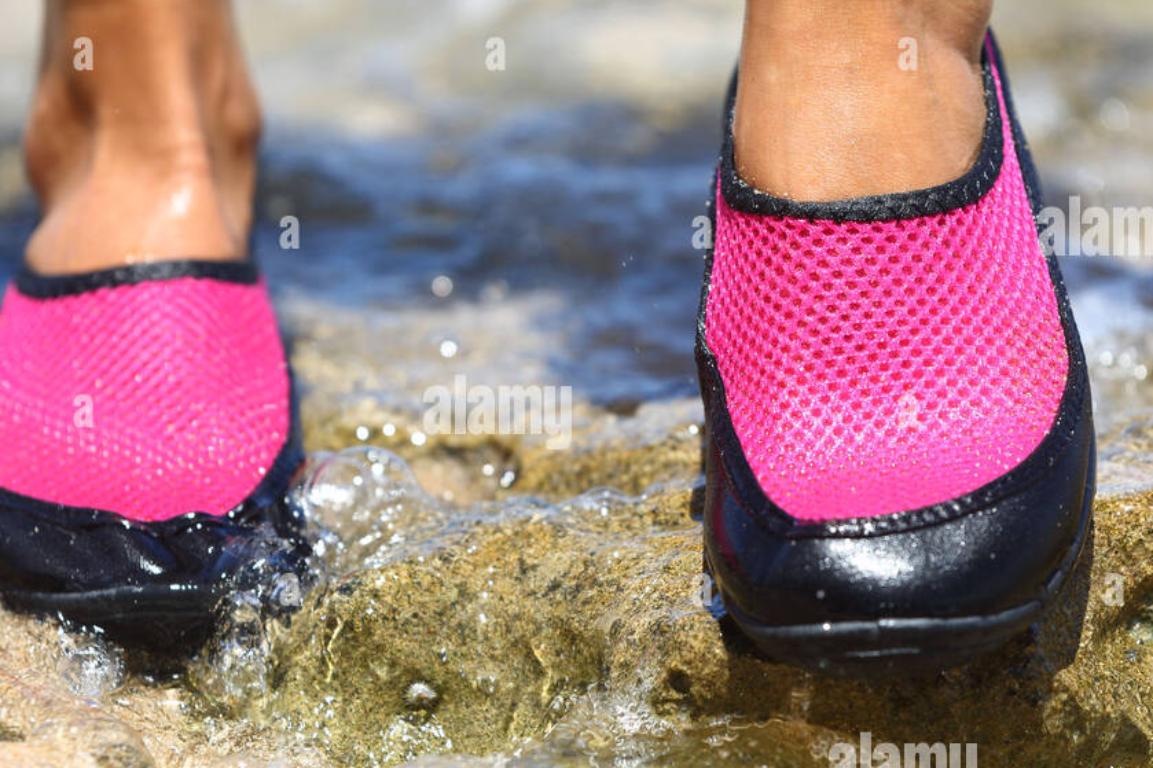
The breadth of the pink mesh upper @ 885,349 is about 8.6 centimeters.
The longest side of the black rubber toe cap @ 903,546 is approximately 9.2 centimeters.
